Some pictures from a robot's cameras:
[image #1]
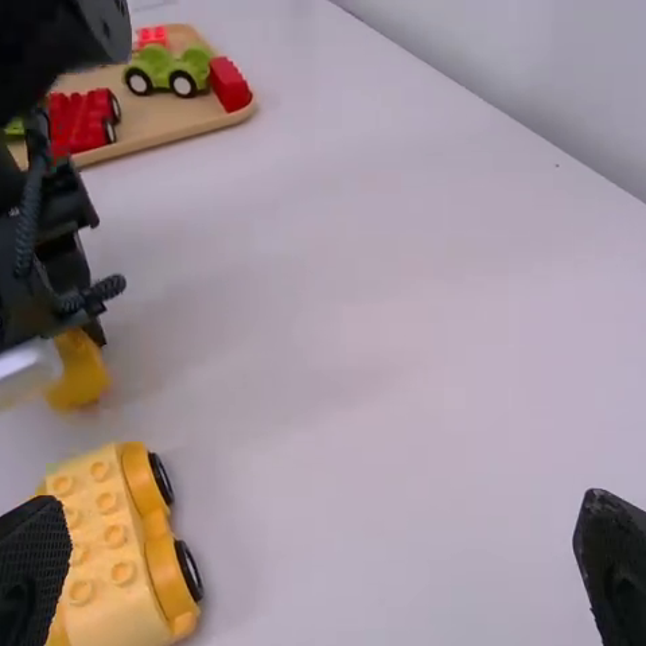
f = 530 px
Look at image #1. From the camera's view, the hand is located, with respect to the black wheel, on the right.
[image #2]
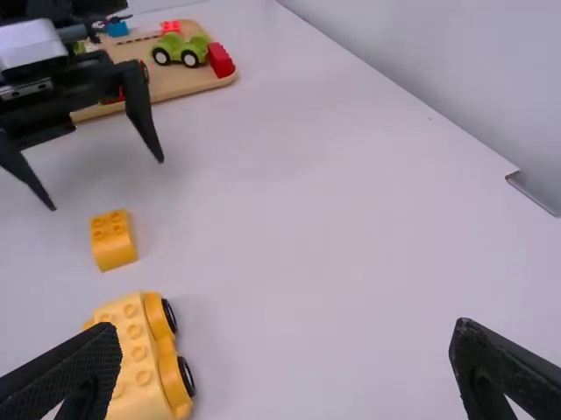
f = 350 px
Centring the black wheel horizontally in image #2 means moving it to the right.
